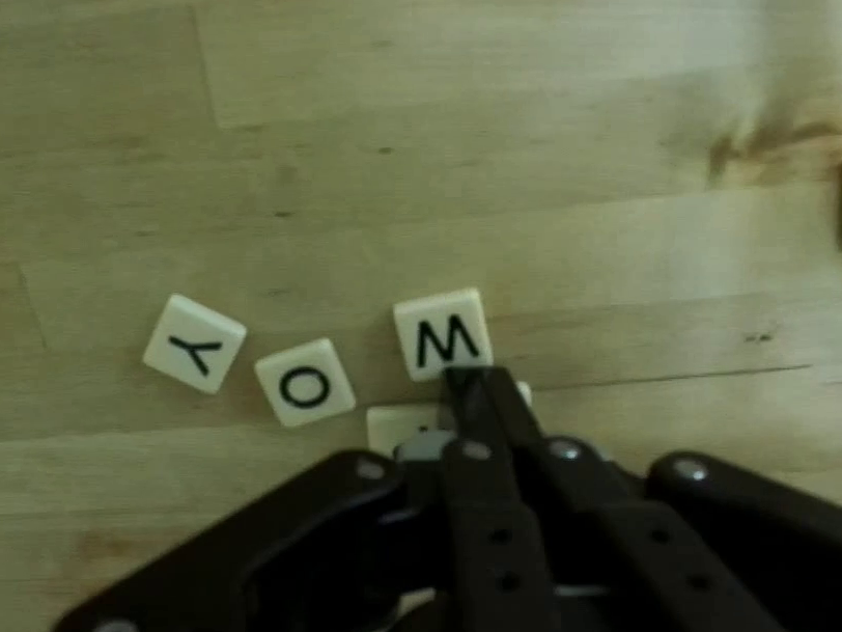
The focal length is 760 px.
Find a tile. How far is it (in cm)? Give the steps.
Pixel: (197, 339)
Endpoints: (156, 326), (231, 362)
Span in pixels = √((231 - 156)² + (362 - 326)²) = 83 px
True span ≈ 1.8 cm
Distance = focal length · true span / span in pixels = 760 · 1.8 / 83 = 16.5 cm
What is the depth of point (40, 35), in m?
0.148
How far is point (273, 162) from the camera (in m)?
0.155
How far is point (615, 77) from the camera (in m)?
0.143
